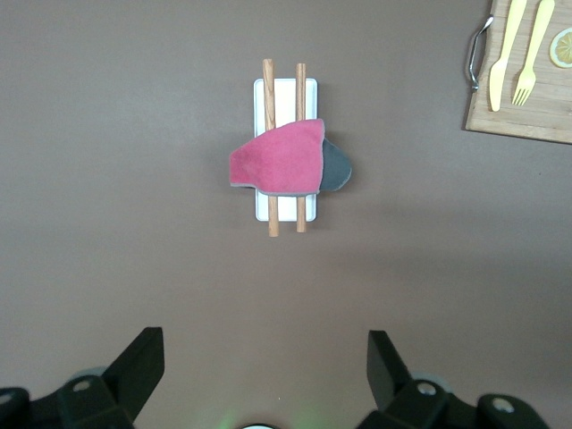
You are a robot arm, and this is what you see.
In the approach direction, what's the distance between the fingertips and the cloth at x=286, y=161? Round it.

32cm.

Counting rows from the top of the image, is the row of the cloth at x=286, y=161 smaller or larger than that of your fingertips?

Smaller.

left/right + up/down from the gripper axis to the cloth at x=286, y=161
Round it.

Right by 1cm and up by 11cm.

